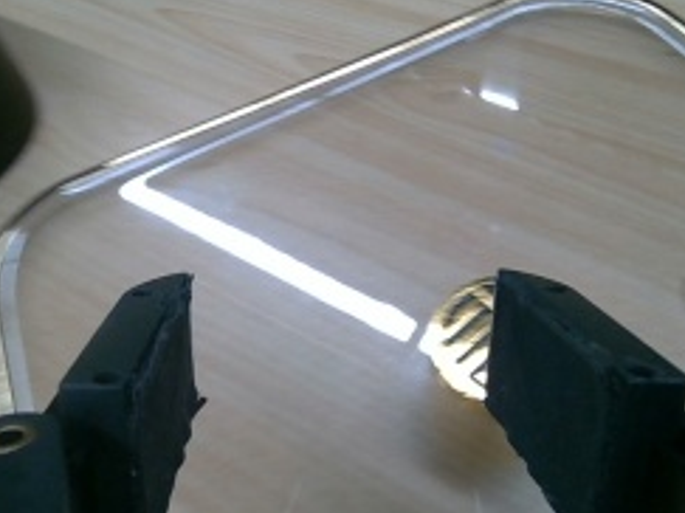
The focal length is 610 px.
- Estimate how far from the lens the lid seen at (x=286, y=116) is. Answer in centimeters. Number only.
= 22.3
- Is the distance from the camera to the point at (x=308, y=162) smaller than the distance from the camera to the point at (x=655, y=412)?
= Nope.
- Please determine how far apart the point at (x=531, y=421) and the lid seen at (x=286, y=116) are. Answer in centimeters. Number only.
= 16.2
- 28 centimetres: is the point at (x=477, y=288) farther than that from the camera?
= Nope.
- Say which is more distant from the camera: the point at (x=669, y=240) or the point at (x=663, y=60).
= point at (x=663, y=60)
- Which of the point at (x=531, y=421) and the point at (x=537, y=131) is the camera farther from?
= point at (x=537, y=131)
- Could you tell me how far apart the point at (x=663, y=60) and the point at (x=655, y=412) really are? Answer in centimeters. Number only.
= 19.1
